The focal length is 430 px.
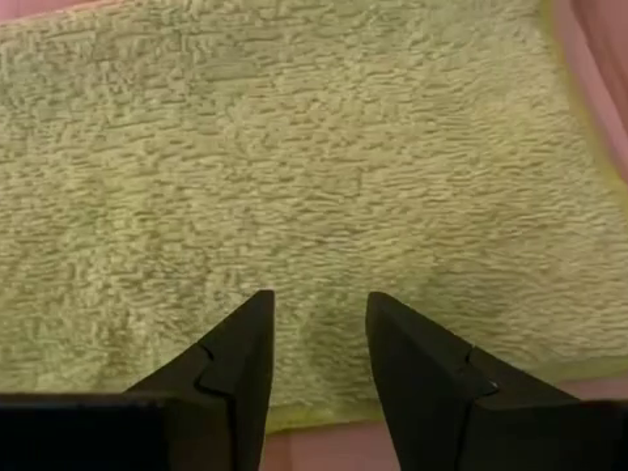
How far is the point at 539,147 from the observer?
0.442ft

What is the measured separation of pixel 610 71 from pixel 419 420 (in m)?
0.14

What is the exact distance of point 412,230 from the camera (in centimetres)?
12.6

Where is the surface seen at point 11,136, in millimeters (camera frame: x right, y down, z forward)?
(-101, -33, 135)

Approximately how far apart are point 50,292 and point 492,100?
5.89 inches

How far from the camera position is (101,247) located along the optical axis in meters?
0.12

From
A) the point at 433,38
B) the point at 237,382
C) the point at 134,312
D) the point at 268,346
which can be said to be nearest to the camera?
the point at 237,382

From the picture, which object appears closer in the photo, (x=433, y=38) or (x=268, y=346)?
(x=268, y=346)

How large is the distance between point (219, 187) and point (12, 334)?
0.239ft

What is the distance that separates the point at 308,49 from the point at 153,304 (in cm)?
9.9

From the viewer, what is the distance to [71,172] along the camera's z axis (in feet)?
0.43

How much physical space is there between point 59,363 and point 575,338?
5.55 inches

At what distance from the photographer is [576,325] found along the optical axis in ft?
0.39

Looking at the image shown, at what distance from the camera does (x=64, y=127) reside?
0.14m

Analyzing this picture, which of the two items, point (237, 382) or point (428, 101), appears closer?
point (237, 382)

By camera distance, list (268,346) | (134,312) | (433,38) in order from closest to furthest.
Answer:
(268,346)
(134,312)
(433,38)

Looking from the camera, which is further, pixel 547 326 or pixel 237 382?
pixel 547 326

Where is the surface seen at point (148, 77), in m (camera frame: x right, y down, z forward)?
(-0.057, -0.054, 0.142)

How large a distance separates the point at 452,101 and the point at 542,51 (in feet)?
0.12

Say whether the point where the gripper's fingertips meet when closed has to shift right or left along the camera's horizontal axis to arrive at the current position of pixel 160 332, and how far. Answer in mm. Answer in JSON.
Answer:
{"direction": "left", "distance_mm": 47}

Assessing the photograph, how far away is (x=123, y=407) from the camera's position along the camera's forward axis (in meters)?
0.03

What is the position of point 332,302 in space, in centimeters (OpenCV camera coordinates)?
(0.5, 1.9, 11.9)

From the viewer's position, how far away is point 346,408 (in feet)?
0.36

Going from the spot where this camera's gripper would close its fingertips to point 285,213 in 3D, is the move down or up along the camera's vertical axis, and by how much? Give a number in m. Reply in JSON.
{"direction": "up", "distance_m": 0.026}

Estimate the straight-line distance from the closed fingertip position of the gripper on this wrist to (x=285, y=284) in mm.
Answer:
17

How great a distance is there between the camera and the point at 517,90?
0.14 metres

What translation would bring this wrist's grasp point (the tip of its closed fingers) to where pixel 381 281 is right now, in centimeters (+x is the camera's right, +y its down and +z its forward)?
(1.5, -0.7, 1.1)
